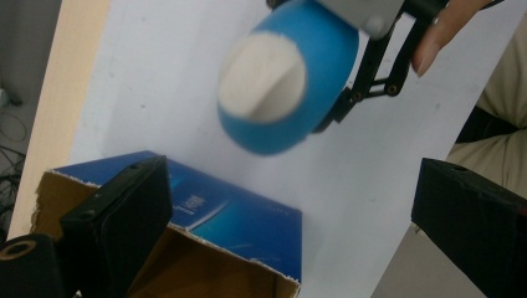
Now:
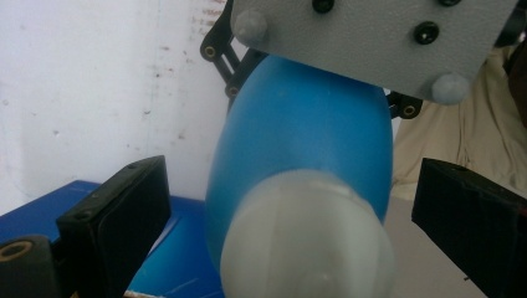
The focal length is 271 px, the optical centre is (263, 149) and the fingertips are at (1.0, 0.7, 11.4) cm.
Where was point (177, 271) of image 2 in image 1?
[236, 234]
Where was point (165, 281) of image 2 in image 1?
[229, 237]
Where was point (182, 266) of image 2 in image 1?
[239, 232]
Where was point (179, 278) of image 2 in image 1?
[239, 239]
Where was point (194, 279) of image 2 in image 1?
[249, 244]
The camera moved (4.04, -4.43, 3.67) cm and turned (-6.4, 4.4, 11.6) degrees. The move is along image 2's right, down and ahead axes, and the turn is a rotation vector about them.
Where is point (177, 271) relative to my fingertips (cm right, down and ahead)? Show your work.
Same point in image 1: (236, 234)
Lens distortion: small
With the camera's turn undone = (236, 234) rotated by (6.4, -4.4, -11.6) degrees = (230, 208)
Parallax in y = 208 - 271 = -63 px
Pixels from centre = 208 - 149 = 59 px
Depth = (focal length * move down - pixels from centre * move ahead) / parallax = (271 * (-4.43) - 59 * 3.67) / (-63) = (-1200.53 - 216.53) / (-63) = -1417.06 / (-63) = 22.5 cm
Right of the camera ~ -7.3 cm
Down from the camera ~ 10.2 cm
From the fingertips = (right, down, depth) - fingertips = (-7.3, 10.2, 22.5) - (1.0, 0.7, 11.4) = (-8.3, 9.5, 11.1) cm
Is that point where the fingertips would close? no
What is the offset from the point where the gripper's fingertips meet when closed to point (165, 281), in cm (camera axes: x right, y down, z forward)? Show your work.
Same point in image 1: (229, 237)
Lens distortion: small
With the camera's turn undone = (229, 237) rotated by (6.4, -4.4, -11.6) degrees = (224, 212)
Parallax in y = 212 - 281 = -69 px
Pixels from centre = 212 - 149 = 63 px
Depth = (focal length * move down - pixels from centre * move ahead) / parallax = (271 * (-4.43) - 63 * 3.67) / (-69) = (-1200.53 - 231.21) / (-69) = -1431.74 / (-69) = 20.7 cm
Right of the camera ~ -7.6 cm
Down from the camera ~ 10.2 cm
From the fingertips = (right, down, depth) - fingertips = (-7.6, 10.2, 20.7) - (1.0, 0.7, 11.4) = (-8.6, 9.5, 9.3) cm
Is that point where the fingertips would close? no
